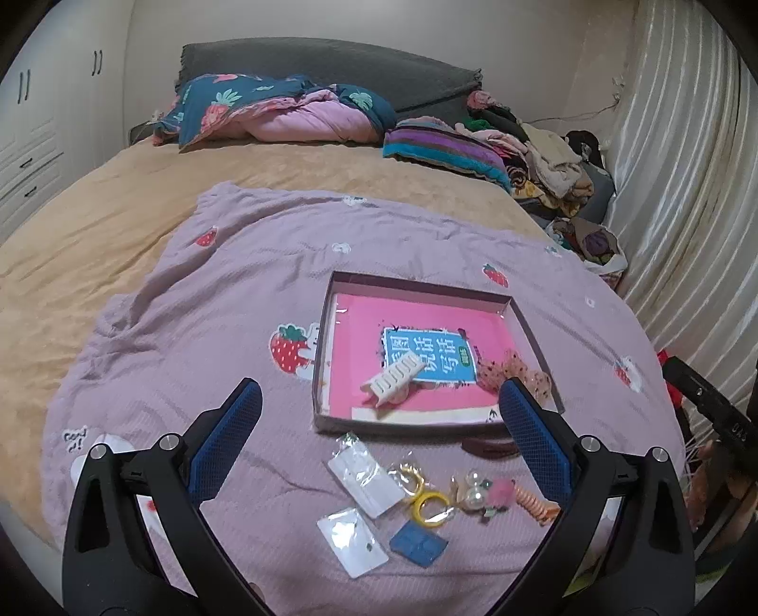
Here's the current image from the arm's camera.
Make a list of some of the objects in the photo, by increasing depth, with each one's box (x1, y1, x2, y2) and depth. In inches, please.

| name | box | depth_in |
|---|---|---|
| white card | [317, 508, 388, 579] | 7.6 |
| yellow hair tie | [412, 491, 451, 528] | 8.6 |
| orange coiled hair tie | [514, 484, 560, 525] | 8.6 |
| white card | [327, 441, 406, 519] | 8.9 |
| yellow hair tie | [399, 464, 426, 503] | 9.8 |
| shallow pink box | [312, 272, 550, 436] | 16.3 |
| teal floral blanket | [153, 74, 396, 148] | 33.0 |
| striped pillow | [383, 117, 512, 193] | 42.9 |
| clothes pile | [456, 91, 614, 227] | 56.9 |

